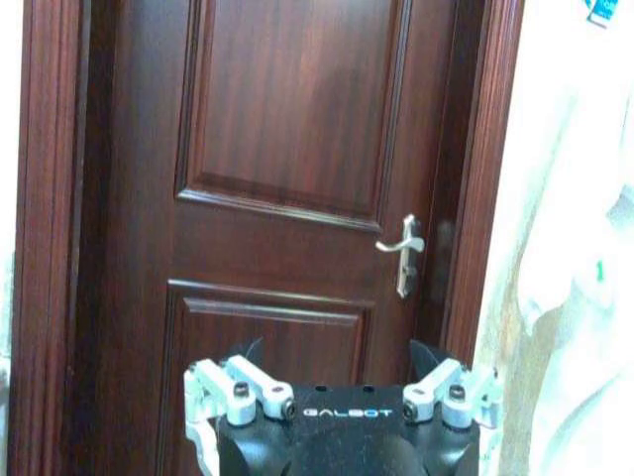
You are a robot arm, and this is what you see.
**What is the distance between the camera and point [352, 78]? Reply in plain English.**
In this image, the depth of point [352, 78] is roughly 69.2 centimeters.

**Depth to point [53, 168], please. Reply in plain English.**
From the viewpoint of this photo, point [53, 168] is 47.2 centimeters away.

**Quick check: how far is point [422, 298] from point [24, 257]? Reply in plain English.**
The distance of point [422, 298] from point [24, 257] is about 74.5 centimeters.

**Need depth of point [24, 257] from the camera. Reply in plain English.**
The camera is separated from point [24, 257] by 47.2 centimeters.

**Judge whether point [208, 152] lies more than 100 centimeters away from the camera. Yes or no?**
No.

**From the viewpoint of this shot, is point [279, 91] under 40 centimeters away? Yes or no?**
No.

